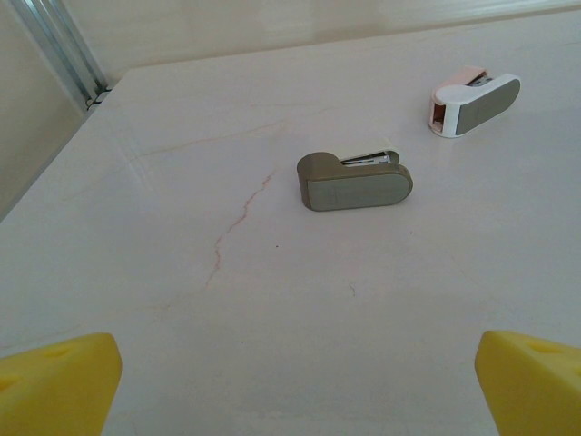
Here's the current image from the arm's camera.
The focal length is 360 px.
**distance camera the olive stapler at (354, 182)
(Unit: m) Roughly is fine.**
0.20 m

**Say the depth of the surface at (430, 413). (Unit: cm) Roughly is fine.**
14 cm

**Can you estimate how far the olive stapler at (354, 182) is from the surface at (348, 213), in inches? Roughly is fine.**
1 in

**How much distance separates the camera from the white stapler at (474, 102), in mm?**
236 mm

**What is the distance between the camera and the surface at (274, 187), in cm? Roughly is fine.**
25 cm

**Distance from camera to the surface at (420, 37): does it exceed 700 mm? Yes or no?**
No

